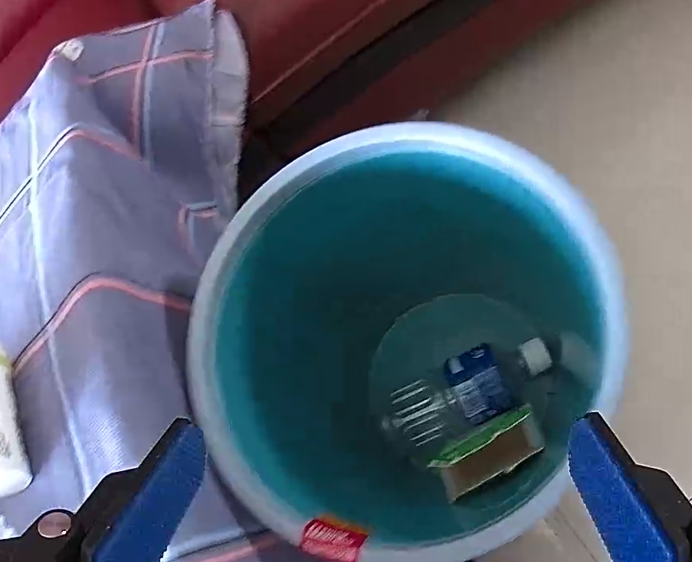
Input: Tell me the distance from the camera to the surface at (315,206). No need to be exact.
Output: The surface at (315,206) sits about 303 millimeters away.
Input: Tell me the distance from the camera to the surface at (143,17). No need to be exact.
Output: The surface at (143,17) sits about 521 millimeters away.
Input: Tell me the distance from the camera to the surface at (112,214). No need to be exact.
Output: The surface at (112,214) sits about 299 millimeters away.
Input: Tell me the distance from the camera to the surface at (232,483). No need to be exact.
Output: The surface at (232,483) sits about 234 millimeters away.
